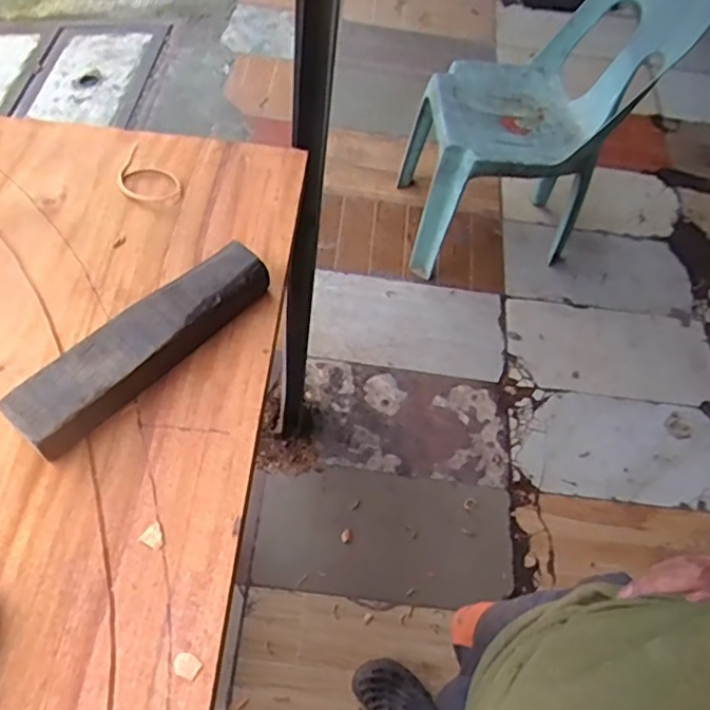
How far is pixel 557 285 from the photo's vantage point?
1.909m

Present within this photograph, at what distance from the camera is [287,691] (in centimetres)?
124.3

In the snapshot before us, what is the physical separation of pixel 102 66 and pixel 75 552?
2.181 m

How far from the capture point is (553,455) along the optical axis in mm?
1598

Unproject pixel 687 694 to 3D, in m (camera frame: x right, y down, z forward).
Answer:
(0.162, 0.166, 0.304)

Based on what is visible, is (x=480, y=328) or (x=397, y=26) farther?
(x=397, y=26)

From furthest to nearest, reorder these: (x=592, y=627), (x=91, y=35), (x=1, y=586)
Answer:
(x=91, y=35) > (x=1, y=586) > (x=592, y=627)

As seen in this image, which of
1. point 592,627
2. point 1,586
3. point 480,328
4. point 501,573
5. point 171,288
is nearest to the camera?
point 592,627

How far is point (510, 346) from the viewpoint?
1.783 metres

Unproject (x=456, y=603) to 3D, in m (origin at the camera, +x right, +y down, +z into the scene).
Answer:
(0.228, 0.563, 1.395)

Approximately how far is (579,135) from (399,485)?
97.3cm

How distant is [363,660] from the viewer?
128.6 centimetres

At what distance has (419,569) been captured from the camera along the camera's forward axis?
1423mm

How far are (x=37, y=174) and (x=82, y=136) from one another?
2.90 inches

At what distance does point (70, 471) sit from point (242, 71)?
195.0 cm

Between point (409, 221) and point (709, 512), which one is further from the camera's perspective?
point (409, 221)

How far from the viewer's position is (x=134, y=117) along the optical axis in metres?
2.134

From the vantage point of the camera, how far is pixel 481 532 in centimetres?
147.3

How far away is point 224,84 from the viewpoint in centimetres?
214.5

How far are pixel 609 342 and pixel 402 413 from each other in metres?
0.663

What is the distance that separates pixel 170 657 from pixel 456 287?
1.530 m

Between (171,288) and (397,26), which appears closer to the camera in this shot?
(171,288)

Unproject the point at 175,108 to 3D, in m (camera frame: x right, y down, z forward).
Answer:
(-0.590, -0.805, 2.101)
